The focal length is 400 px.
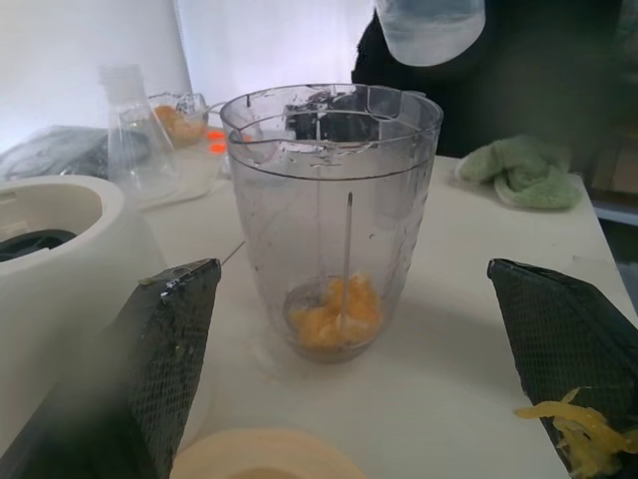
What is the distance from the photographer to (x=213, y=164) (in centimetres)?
61.4

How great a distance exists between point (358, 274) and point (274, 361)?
0.356ft

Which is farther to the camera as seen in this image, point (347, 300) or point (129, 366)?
point (347, 300)

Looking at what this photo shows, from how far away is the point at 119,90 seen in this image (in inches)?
18.75

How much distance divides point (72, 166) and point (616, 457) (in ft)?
1.996

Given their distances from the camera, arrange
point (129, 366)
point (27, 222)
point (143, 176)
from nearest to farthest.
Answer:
point (129, 366) < point (27, 222) < point (143, 176)

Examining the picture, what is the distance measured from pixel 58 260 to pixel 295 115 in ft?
0.598

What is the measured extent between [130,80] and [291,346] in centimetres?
39.7

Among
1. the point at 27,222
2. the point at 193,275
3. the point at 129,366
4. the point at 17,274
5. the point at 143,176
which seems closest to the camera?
the point at 129,366

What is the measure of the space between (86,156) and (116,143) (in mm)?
79

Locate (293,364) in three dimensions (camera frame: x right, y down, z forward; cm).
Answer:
(-1.8, 9.4, 29.6)

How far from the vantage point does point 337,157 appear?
186 millimetres

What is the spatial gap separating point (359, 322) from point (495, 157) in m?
0.379

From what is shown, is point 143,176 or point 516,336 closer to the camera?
point 516,336

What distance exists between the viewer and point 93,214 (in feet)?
0.678

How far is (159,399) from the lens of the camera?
0.064 m

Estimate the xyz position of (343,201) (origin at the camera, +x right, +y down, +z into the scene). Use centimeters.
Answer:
(1.3, -2.0, 20.0)

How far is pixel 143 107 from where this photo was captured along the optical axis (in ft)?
1.652

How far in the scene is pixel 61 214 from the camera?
216mm

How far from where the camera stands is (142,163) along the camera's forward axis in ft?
1.756

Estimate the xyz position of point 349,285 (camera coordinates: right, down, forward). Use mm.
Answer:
(19, 28, 243)

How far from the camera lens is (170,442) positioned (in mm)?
67

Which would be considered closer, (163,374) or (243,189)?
(163,374)
